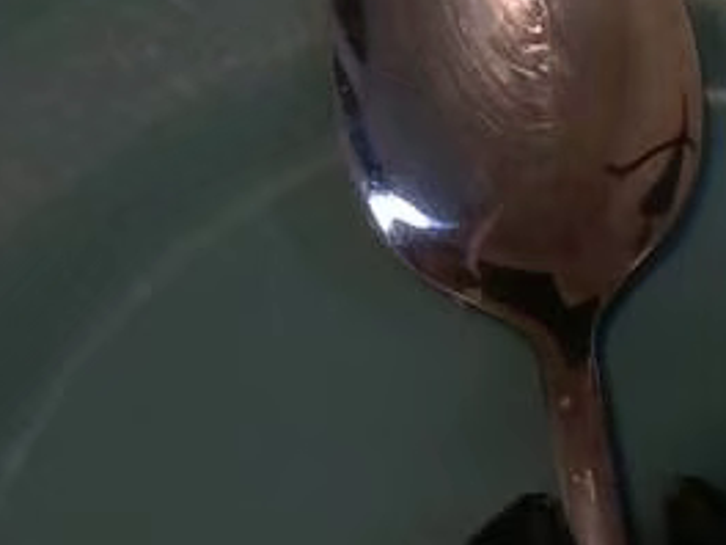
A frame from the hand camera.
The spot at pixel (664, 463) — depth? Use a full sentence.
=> The camera is separated from the spot at pixel (664, 463) by 10.2 centimeters.
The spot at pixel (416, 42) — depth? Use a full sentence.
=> The camera is separated from the spot at pixel (416, 42) by 10.9 centimeters.
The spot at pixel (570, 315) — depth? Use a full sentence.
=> The camera is separated from the spot at pixel (570, 315) by 10.4 centimeters.
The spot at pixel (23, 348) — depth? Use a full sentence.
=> The camera is separated from the spot at pixel (23, 348) by 12.2 centimeters.
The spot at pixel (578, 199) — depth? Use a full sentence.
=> The camera is separated from the spot at pixel (578, 199) by 10.5 centimeters.
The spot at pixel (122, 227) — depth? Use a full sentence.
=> The camera is separated from the spot at pixel (122, 227) by 12.4 centimeters.
